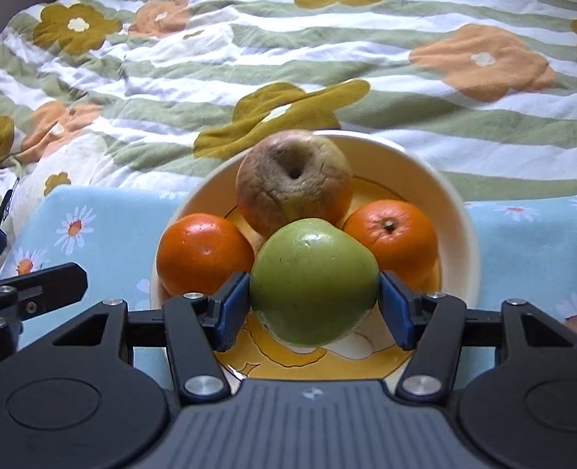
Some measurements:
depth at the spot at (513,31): 23.7 in
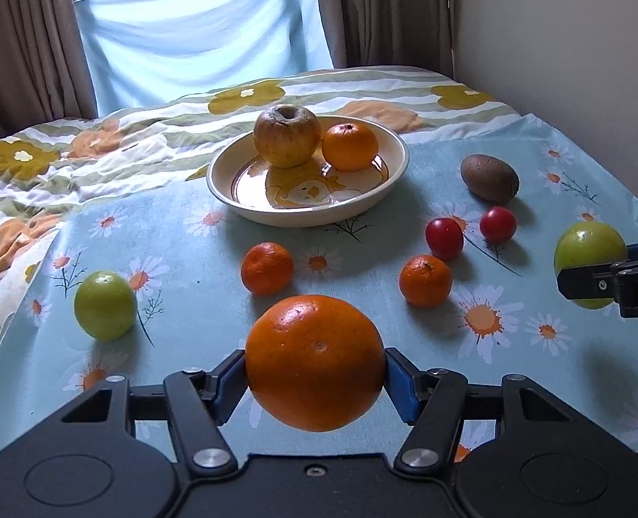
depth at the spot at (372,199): 11.2 in
